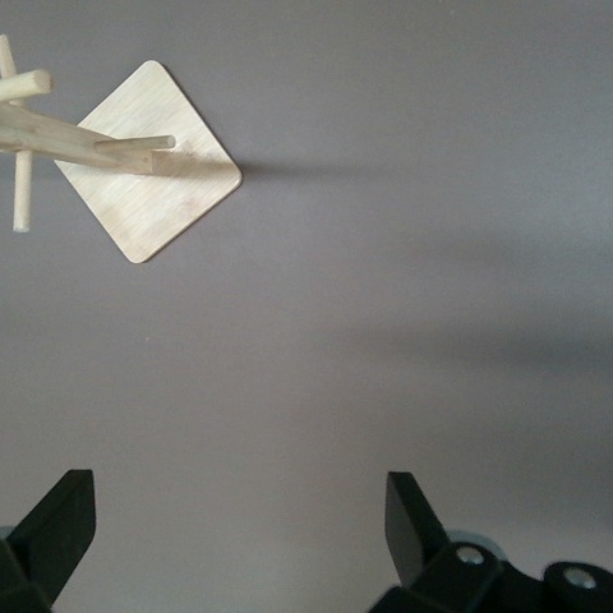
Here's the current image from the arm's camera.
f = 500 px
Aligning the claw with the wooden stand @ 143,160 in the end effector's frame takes 12.1 centimeters to the left and 18.7 centimeters up.
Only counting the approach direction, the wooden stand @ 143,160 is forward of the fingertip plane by 36.0 centimeters.
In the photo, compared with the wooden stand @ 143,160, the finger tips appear lower.
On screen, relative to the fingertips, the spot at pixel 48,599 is lower.
